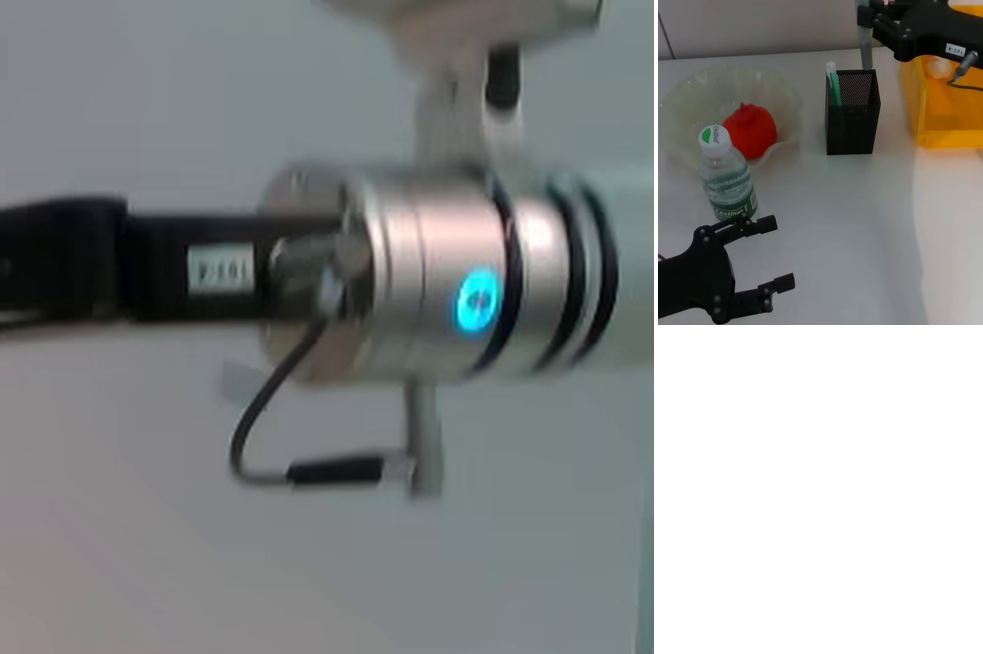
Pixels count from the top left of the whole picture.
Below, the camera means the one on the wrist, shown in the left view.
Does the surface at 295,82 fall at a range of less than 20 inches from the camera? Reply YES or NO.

NO

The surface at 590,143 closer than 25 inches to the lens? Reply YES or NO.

NO

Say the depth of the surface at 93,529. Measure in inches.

33.4

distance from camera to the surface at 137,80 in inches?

33.9

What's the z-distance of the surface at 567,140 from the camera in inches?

32.0

